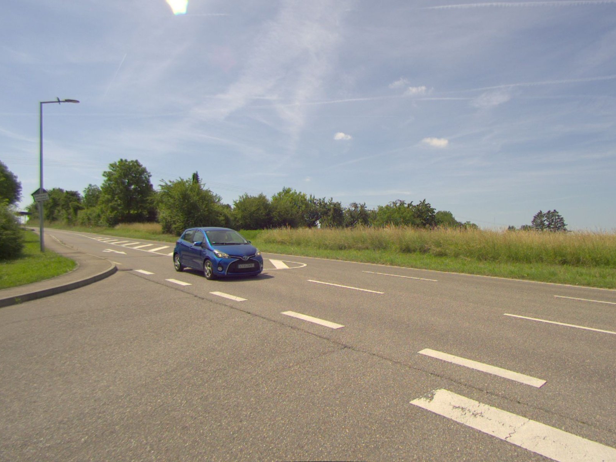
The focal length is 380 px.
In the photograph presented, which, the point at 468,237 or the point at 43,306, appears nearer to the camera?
the point at 43,306

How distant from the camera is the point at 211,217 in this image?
129 ft

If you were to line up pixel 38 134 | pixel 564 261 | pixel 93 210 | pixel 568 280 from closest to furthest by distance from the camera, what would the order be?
pixel 568 280, pixel 564 261, pixel 38 134, pixel 93 210

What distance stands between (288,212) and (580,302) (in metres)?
42.1

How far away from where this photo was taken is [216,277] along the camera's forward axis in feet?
36.9

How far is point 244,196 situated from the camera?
144ft

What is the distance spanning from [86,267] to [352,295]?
343 inches

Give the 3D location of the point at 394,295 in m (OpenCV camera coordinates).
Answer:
(1.95, 1.41, 8.45)

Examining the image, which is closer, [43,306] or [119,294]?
[43,306]

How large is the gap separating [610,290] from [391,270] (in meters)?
6.00

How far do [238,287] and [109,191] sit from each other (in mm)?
65682

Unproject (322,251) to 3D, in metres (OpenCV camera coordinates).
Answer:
(0.80, 1.07, 20.22)

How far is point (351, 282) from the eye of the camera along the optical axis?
1023 cm

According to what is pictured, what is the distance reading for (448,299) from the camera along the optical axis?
314 inches

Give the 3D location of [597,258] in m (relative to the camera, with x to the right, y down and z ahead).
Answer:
(9.92, 0.89, 12.46)

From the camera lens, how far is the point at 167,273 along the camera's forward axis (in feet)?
39.7

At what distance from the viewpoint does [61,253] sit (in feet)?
58.3

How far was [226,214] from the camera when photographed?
43.0 m

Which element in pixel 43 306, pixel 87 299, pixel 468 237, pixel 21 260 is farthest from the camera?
pixel 468 237

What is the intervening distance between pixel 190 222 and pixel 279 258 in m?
24.1

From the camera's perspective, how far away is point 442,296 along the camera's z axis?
8.22 meters

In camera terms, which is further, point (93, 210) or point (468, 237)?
point (93, 210)

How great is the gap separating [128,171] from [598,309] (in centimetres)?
7105
